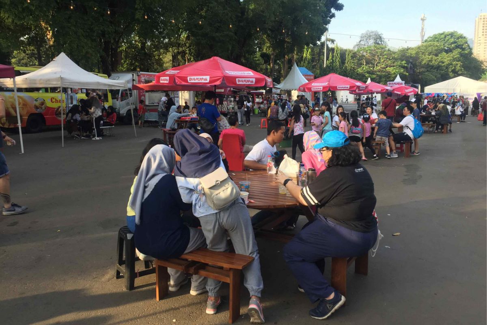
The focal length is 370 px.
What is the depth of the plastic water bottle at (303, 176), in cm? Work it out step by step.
Opposite edges: (303, 164), (302, 186)
Actual size ~ 24.5 cm
Size in the image = sqrt((303 - 302)**2 + (186 - 164)**2) = 22 px
Distance from the camera = focal length * actual size / size in the image = 370 * 24.5 / 22 = 412.0 cm
